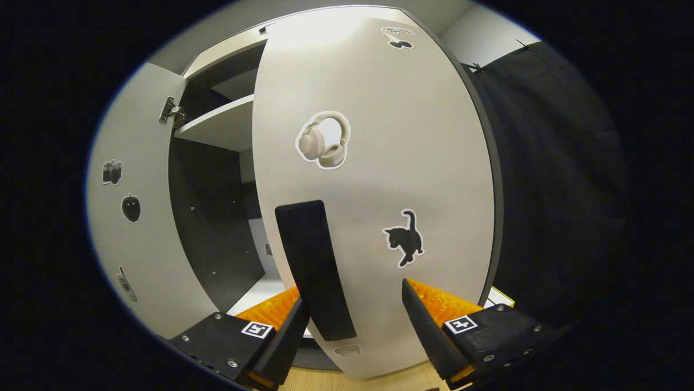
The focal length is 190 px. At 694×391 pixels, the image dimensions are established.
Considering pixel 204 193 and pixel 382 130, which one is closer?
pixel 382 130

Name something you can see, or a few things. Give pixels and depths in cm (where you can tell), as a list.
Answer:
- shelf [221,126]: 27.0 cm
- yellow box [497,298]

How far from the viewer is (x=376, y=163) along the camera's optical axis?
0.15m

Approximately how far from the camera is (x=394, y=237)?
0.518 ft

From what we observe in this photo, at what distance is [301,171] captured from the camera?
0.15 metres

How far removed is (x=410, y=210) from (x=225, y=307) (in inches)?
17.59

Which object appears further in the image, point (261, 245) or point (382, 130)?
point (261, 245)

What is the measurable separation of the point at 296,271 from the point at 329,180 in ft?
0.28

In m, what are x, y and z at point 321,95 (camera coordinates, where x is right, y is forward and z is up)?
(-0.025, 0.148, 0.108)

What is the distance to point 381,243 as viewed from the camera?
0.16m

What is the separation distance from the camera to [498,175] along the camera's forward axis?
0.17 meters

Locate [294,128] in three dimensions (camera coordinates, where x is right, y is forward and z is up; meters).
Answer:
(-0.047, 0.148, 0.068)

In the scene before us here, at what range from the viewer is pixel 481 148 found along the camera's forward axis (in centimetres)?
16.1

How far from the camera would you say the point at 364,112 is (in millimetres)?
151

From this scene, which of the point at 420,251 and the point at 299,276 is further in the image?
the point at 420,251

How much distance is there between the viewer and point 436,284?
0.17 metres

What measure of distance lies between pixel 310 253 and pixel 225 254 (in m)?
0.38

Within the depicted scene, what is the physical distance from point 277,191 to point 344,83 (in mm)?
134
